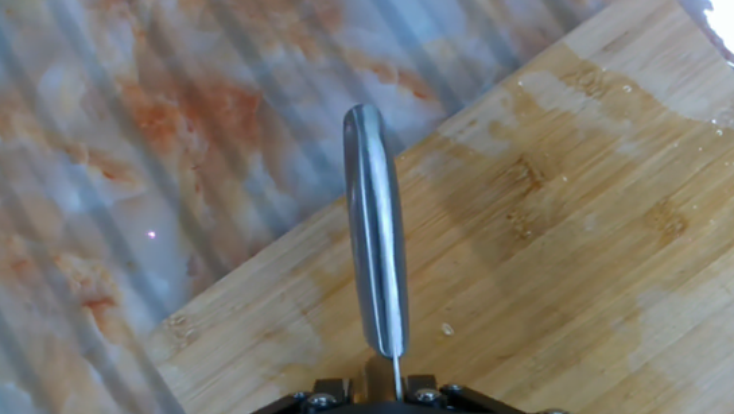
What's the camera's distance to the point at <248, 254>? 13.3 in
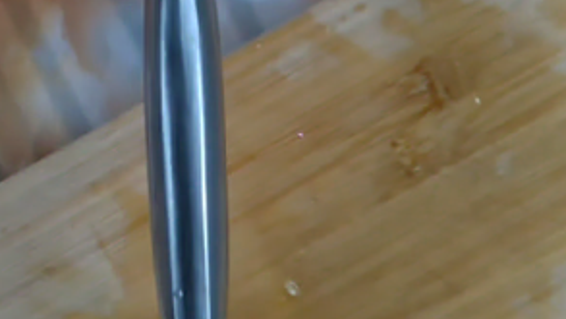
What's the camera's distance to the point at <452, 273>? 13.3 in
